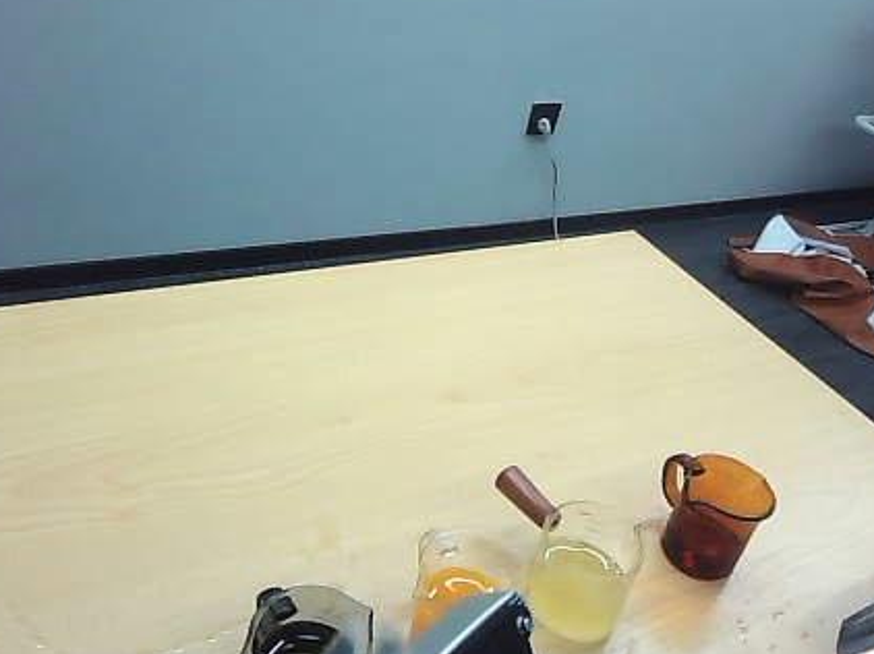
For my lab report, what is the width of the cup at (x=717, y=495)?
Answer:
The cup at (x=717, y=495): about 0.060 m.
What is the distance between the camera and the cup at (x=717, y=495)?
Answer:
Maybe 0.613 m.
